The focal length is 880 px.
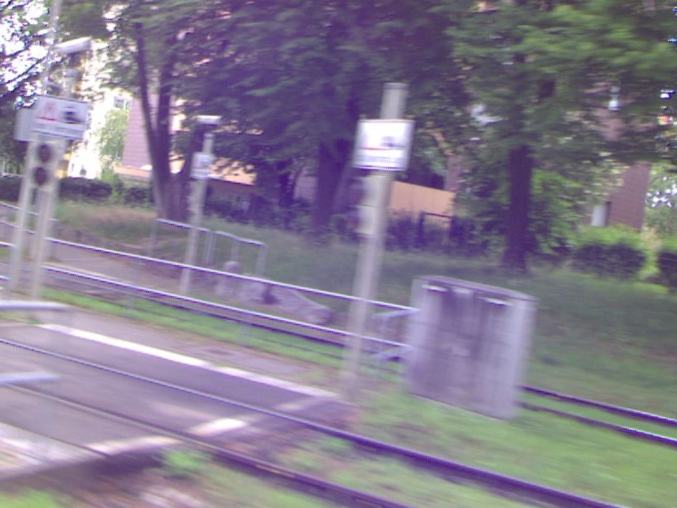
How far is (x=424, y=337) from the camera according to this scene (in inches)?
385

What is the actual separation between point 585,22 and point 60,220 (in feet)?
51.8

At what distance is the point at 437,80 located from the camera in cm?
1834

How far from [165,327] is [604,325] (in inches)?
327

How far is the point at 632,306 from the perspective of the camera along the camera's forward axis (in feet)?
58.5

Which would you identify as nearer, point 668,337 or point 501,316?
point 501,316

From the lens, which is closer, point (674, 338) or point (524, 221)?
point (674, 338)

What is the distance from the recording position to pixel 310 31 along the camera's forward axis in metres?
18.3

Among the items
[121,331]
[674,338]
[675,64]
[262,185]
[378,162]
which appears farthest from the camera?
[262,185]

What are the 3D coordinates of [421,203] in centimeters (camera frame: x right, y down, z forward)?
(311, -193, 3432)

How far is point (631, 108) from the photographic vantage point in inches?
570

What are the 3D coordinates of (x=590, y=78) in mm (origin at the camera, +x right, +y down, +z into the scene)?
(4189, -2843, 15048)

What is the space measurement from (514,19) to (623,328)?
5.65 metres

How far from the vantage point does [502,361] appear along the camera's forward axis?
9343 millimetres

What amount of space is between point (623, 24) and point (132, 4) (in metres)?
11.6

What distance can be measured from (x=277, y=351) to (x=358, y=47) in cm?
812

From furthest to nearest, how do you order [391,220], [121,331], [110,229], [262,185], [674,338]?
[262,185] > [391,220] > [110,229] > [674,338] > [121,331]

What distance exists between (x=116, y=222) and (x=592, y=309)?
12788 mm

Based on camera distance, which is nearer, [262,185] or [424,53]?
[424,53]

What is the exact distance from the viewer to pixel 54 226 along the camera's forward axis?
2358cm

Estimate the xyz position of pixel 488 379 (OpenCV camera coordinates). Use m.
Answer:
(1.52, 1.23, 9.40)

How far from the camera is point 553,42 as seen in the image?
586 inches

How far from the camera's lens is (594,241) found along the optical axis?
3070 cm
